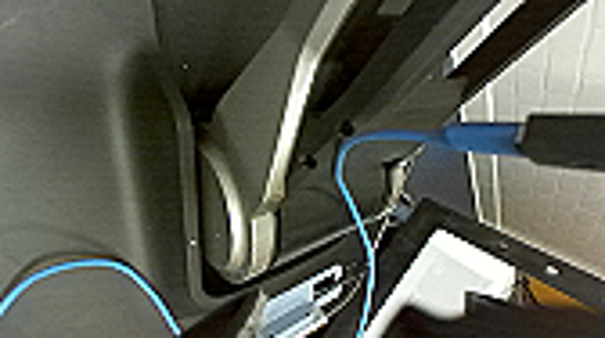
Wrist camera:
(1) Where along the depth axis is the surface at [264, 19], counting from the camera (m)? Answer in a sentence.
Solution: The camera is separated from the surface at [264, 19] by 0.306 m.
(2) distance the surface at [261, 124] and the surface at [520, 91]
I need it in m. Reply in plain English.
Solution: Straight-line distance, the surface at [261, 124] to the surface at [520, 91]: 1.153 m.
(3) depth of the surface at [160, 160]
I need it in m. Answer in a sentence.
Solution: The image puts the surface at [160, 160] at a depth of 0.227 m.
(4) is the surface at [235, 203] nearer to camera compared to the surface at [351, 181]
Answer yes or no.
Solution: yes
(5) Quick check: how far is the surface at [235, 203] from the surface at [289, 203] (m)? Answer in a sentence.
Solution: Measured point to point, the surface at [235, 203] and the surface at [289, 203] are 0.037 m apart.
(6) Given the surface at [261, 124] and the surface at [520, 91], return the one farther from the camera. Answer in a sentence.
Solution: Comparing the surface at [261, 124] with the surface at [520, 91], the object at greater depth is the surface at [520, 91].
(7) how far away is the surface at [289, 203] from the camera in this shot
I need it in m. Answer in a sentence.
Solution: From the viewpoint of this photo, the surface at [289, 203] is 0.221 m away.
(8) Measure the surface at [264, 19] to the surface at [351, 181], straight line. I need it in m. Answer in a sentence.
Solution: The surface at [264, 19] and the surface at [351, 181] sit about 0.178 m from each other.
